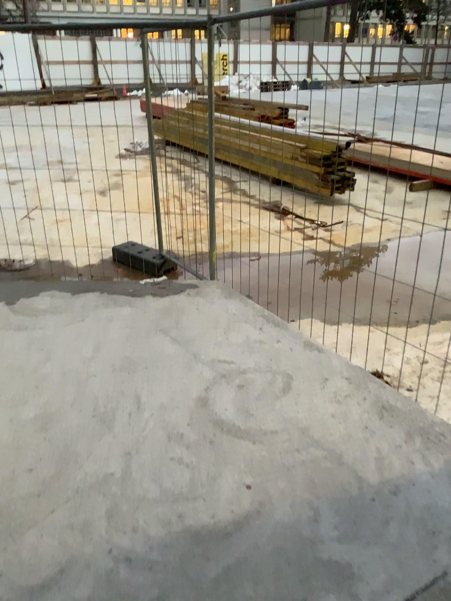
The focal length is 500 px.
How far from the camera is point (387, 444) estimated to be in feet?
6.59

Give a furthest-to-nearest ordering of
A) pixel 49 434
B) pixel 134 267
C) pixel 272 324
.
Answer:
pixel 134 267
pixel 272 324
pixel 49 434

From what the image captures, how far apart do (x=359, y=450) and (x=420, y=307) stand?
1.88 m

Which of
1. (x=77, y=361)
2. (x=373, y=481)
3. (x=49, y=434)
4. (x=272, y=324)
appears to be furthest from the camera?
(x=272, y=324)

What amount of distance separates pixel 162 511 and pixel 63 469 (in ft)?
1.56

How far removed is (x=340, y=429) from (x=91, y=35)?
2781mm

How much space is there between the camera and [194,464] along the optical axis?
195cm

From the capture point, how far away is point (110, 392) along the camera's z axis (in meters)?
2.45

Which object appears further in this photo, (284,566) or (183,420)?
(183,420)

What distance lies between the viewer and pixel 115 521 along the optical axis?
1715 mm

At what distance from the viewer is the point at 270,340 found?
2885mm

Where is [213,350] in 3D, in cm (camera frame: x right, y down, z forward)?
(-6, 32, 281)

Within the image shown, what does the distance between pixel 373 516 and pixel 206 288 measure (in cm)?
221

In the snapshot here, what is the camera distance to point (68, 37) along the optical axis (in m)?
3.13

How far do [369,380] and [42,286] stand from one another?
2.58 meters

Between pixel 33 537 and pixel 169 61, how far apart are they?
2985 mm

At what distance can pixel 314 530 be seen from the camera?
1.63 meters

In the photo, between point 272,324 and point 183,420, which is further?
point 272,324

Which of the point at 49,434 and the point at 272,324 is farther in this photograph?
the point at 272,324

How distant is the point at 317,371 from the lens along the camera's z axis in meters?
2.55

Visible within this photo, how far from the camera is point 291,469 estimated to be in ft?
6.22

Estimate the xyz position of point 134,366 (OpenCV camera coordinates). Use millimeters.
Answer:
(-486, 388, 2672)

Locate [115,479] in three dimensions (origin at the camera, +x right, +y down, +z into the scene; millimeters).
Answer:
(-417, 706, 1900)
